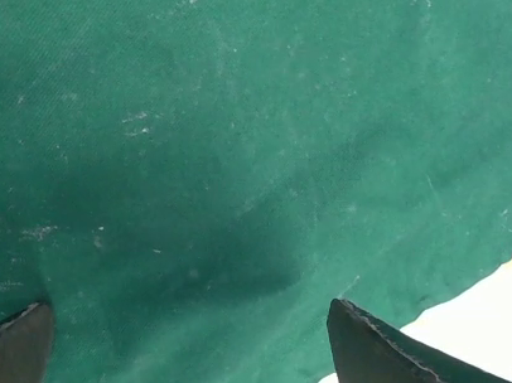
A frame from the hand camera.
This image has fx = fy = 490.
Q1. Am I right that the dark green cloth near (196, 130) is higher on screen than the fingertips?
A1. Yes.

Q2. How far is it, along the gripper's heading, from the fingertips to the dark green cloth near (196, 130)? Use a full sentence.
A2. Ignoring sideways offset, the dark green cloth near (196, 130) is ahead of the fingertips along the gripper's axis by 31 mm.

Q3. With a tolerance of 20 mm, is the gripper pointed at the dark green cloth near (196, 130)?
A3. No

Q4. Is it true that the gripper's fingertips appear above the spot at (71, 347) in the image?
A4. Yes.

